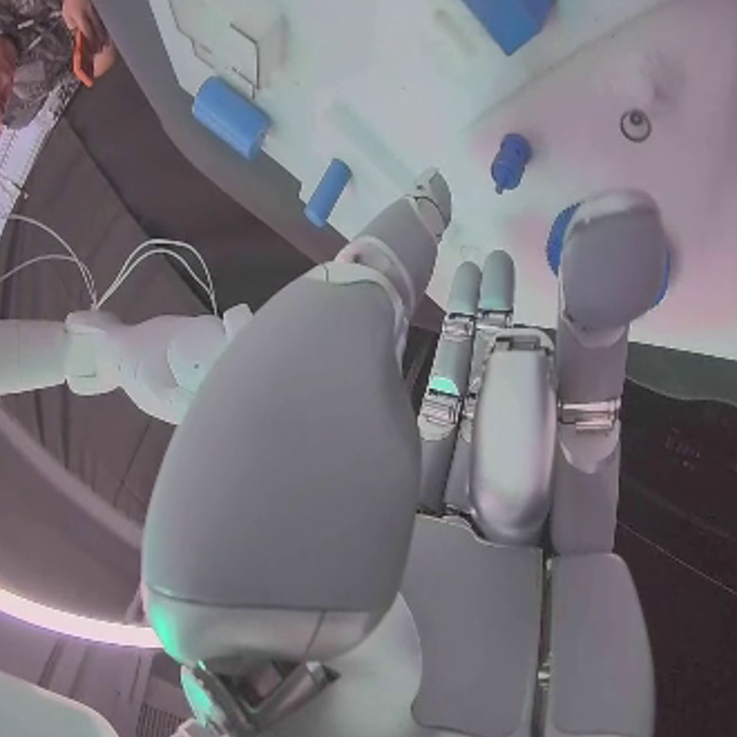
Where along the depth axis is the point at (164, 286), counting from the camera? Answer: 111 cm.
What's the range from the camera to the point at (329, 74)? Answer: I'd say 13 cm.
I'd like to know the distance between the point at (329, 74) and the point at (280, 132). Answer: About 11 cm, straight-line.
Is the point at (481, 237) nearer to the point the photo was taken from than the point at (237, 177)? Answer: Yes
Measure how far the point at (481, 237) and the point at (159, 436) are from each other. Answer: Approximately 130 cm.
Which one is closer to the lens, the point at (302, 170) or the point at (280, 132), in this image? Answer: Pretty sure it's the point at (280, 132).
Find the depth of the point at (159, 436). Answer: 105 cm or so.
